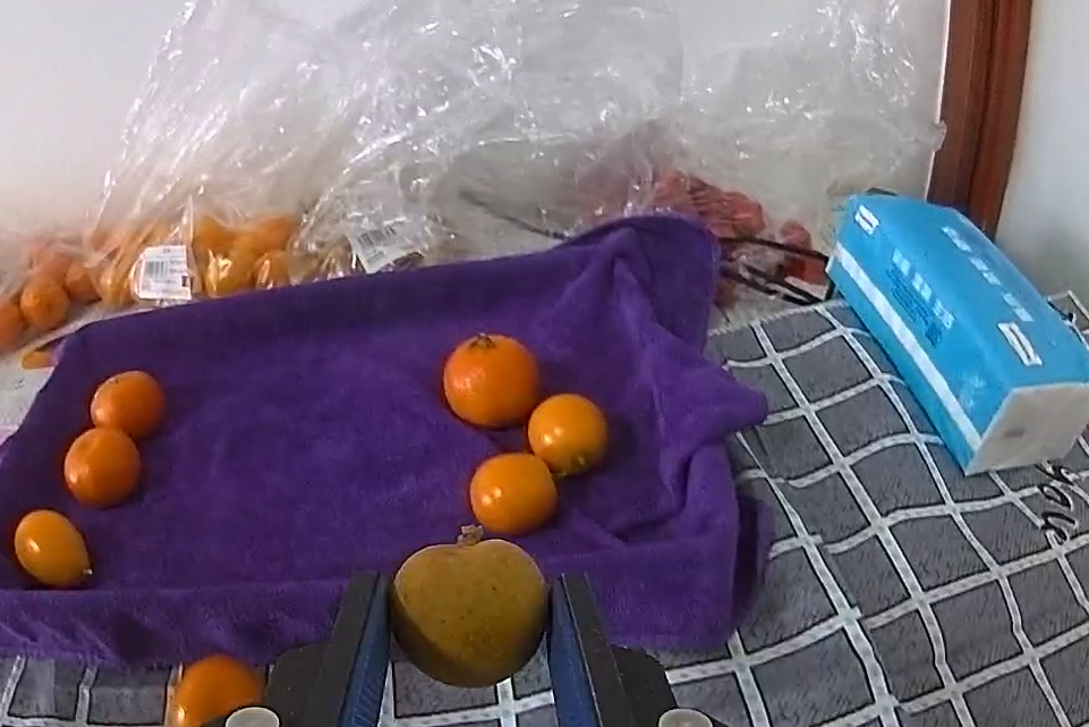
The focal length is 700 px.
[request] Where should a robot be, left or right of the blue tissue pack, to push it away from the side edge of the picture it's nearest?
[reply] Right
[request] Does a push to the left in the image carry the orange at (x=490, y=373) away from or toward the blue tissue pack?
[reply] Away from
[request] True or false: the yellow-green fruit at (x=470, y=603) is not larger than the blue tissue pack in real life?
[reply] True
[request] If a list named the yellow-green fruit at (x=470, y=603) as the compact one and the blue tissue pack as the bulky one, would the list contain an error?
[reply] No
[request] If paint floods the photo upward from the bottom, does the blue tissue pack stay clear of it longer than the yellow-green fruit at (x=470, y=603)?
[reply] Yes
